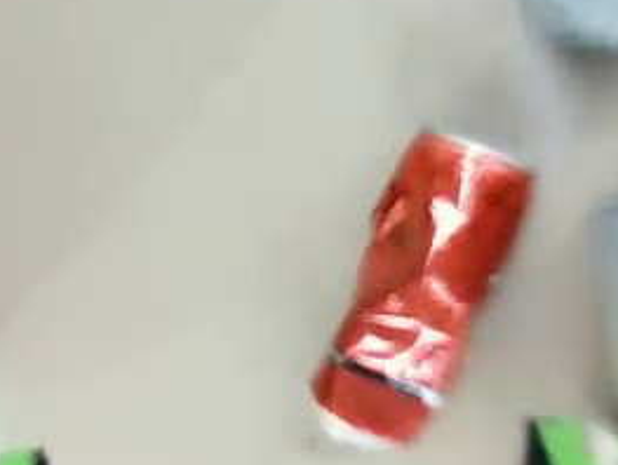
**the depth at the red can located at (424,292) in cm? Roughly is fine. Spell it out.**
thirty-two centimetres

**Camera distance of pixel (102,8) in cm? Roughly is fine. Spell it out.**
thirty-eight centimetres

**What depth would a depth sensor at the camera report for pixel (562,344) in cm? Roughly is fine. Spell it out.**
thirty-five centimetres

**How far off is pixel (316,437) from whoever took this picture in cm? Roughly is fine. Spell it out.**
thirty-nine centimetres

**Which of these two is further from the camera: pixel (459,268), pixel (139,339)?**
pixel (139,339)

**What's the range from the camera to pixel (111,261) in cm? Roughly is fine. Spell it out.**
forty centimetres

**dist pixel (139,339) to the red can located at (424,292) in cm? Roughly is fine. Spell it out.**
fifteen centimetres

